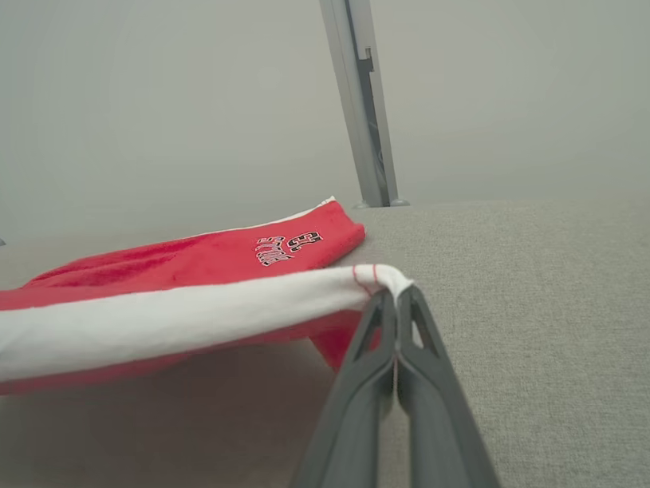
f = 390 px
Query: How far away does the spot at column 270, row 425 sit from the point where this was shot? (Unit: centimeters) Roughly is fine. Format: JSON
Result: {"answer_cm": 22}
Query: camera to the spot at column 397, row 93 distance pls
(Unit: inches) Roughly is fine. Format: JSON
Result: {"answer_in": 25}
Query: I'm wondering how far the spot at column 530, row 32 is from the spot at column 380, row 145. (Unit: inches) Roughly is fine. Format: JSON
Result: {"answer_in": 11}
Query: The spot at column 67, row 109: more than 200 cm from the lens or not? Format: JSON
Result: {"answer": false}
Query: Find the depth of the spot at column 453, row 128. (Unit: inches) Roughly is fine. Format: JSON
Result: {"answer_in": 25}
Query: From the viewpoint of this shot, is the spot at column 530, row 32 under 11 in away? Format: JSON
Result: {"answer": false}
